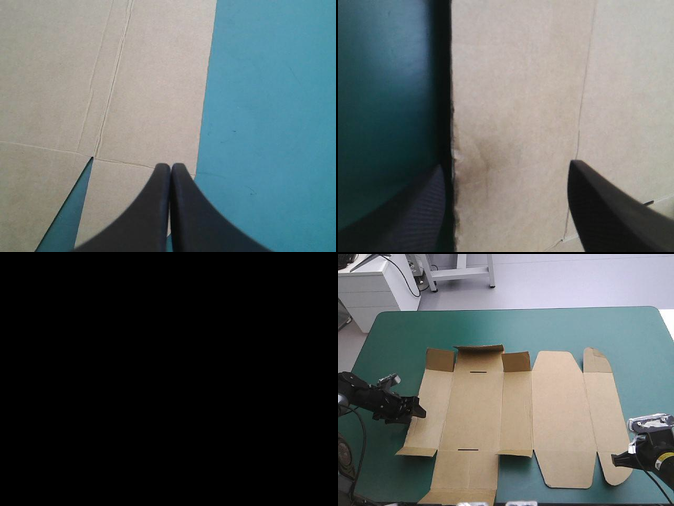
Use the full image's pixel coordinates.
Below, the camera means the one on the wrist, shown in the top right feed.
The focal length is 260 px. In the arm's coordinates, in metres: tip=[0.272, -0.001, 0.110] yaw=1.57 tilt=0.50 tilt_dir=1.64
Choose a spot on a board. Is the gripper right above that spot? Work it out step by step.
Board: at (521, 79)
Going straight down, the gripper lands at: (482, 156)
Gap right in the picture: about 0.028 m
Gap up in the picture: about 0.040 m
Picture right, in the arm's axes = (cos(yaw), sin(yaw)) = (cos(1.57), sin(1.57)) = (0.001, 1.000)
Picture up, in the arm's axes = (-sin(yaw), cos(yaw)) = (-1.000, 0.001)
Move = gap right * picture right + gap up * picture up = 0.028 * (0.001, 1.000) + 0.040 * (-1.000, 0.001) = (-0.040, 0.028) m
New position = tip + move = (0.272, -0.001) + (-0.040, 0.028) = (0.232, 0.027) m
Distance to move = sqrt((-0.040)^2 + 0.028^2) = 0.049 m
Lined up (within 0.02 m)? 0.049 >= 0.02, so no
